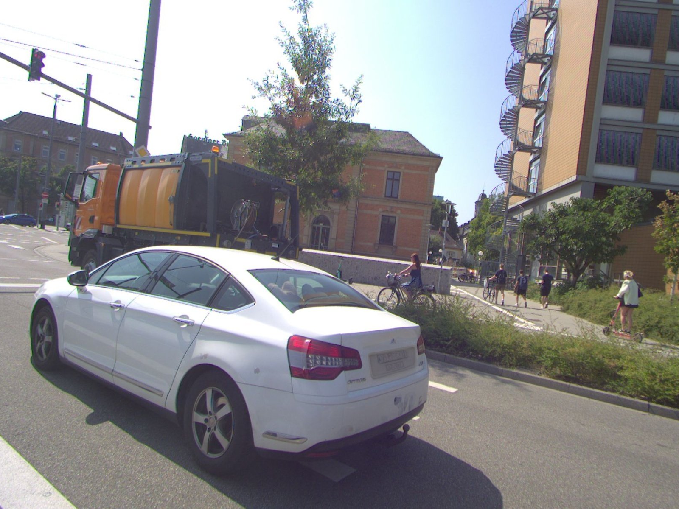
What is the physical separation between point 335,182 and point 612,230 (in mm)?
17931

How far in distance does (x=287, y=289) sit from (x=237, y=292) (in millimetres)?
420

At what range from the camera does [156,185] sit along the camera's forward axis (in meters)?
8.70

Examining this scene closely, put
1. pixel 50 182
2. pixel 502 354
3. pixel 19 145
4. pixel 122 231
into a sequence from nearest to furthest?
1. pixel 502 354
2. pixel 122 231
3. pixel 50 182
4. pixel 19 145

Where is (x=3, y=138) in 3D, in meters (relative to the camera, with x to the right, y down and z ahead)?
(-59.64, -19.89, 79.28)

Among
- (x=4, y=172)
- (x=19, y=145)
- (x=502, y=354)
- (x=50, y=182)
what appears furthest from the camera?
(x=19, y=145)

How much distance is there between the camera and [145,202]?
28.8 feet

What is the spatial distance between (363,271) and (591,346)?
49.2ft

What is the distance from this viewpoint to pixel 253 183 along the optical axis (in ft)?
31.0

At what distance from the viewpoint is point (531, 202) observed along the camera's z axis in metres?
35.1

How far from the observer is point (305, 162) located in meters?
10.1

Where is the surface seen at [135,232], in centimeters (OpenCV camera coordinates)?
(-423, -44, 903)

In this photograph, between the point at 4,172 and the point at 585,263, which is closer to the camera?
the point at 585,263

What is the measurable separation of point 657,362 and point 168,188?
891 cm

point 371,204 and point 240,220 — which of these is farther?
point 371,204

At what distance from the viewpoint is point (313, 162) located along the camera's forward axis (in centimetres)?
1042

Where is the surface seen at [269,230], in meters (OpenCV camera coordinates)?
(-1.58, -0.51, 9.70)

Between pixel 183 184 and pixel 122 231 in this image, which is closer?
pixel 183 184

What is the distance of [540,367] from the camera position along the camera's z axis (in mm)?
7085

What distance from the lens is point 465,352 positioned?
299 inches

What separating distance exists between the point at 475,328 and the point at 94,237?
868 centimetres

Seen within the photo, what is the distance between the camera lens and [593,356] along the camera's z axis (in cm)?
634

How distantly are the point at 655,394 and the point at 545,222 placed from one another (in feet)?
71.7
